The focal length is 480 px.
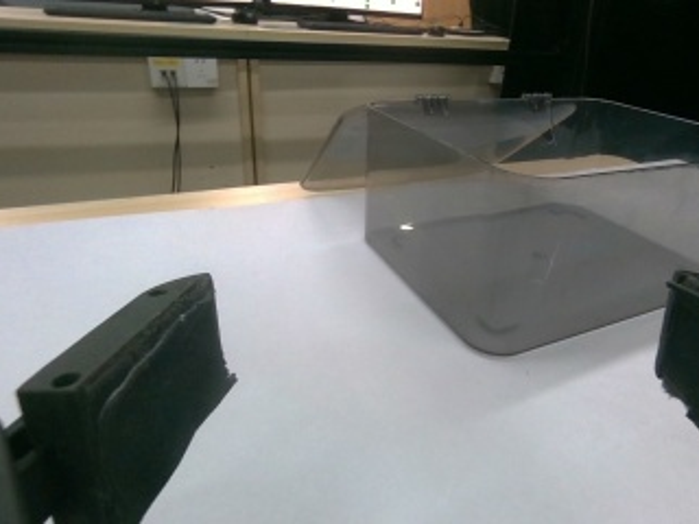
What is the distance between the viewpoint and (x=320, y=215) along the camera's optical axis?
388 millimetres

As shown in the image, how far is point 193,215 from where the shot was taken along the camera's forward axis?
0.379 m

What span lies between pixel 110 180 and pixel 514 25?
1.192 meters

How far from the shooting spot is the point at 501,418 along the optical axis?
0.675 feet

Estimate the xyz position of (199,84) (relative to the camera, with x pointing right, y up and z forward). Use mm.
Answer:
(-401, 481, 1318)

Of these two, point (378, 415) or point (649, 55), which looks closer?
point (378, 415)

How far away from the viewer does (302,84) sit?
147.7 centimetres

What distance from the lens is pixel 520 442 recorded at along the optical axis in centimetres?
19.4

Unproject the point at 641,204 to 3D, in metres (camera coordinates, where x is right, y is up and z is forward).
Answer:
(0.145, 0.029, 0.223)

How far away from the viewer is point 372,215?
33.1 centimetres

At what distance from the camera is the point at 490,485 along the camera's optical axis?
0.579 ft

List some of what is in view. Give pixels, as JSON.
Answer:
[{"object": "clear box", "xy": [562, 219]}]

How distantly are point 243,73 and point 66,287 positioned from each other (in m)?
1.229

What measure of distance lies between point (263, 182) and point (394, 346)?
4.566 ft

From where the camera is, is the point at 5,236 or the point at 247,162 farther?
the point at 247,162

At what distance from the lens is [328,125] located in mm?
1575

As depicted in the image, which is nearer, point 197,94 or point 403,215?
point 403,215

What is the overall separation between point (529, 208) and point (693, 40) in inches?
49.24
